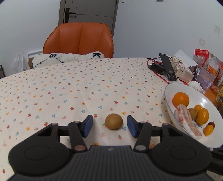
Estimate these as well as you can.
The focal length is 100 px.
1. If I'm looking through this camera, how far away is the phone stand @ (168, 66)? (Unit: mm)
352
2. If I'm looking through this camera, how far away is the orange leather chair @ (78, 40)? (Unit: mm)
619
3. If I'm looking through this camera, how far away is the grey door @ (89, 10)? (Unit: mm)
1135
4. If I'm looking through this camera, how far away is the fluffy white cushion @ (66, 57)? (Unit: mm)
551
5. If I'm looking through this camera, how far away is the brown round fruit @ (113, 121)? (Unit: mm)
152
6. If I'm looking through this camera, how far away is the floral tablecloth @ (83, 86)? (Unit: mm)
240
